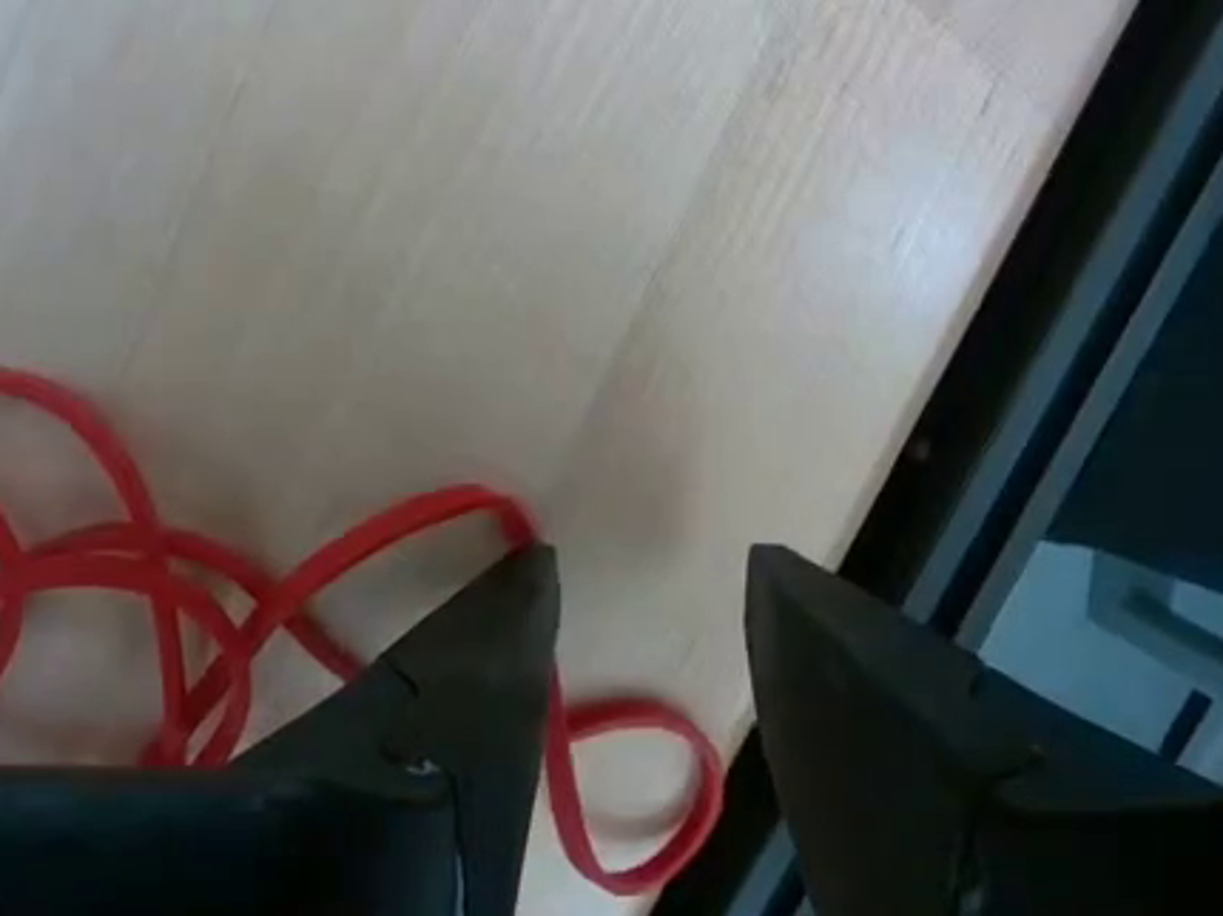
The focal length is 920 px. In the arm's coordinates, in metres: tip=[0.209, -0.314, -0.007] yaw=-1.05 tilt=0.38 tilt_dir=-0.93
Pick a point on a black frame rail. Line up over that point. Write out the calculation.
Black frame rail: pixel (1096, 274)
Spot straight below the gripper: (611, 573)
Error right in the picture ≈ 0.065 m
Error up in the picture ≈ 0.033 m
Picture right, in the arm's axes = (cos(yaw), sin(yaw)) = (cos(-1.05), sin(-1.05)) = (0.498, -0.867)
Picture up, in the arm's axes = (-sin(yaw), cos(yaw)) = (0.867, 0.498)
Move = error right × picture right + error up × picture up = 0.065 × (0.498, -0.867) + 0.033 × (0.867, 0.498) = (0.061, -0.040) m
Target = tip + move = (0.209, -0.314) + (0.061, -0.040) = (0.270, -0.354) m
Length of the move = √(0.061² + (-0.040)²) = 0.073 m
Lined up already (within 0.02 m)? 0.073 ≥ 0.02, so no
